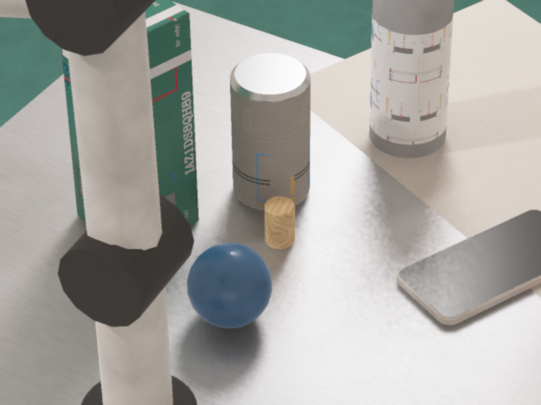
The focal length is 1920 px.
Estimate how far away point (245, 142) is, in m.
1.575
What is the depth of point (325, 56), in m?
1.793
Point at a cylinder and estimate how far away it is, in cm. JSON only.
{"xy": [280, 223], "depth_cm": 156.0}
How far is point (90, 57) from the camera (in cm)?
116.8
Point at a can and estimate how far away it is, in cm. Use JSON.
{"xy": [270, 129], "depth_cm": 155.8}
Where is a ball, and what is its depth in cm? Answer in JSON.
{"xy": [229, 285], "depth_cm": 146.2}
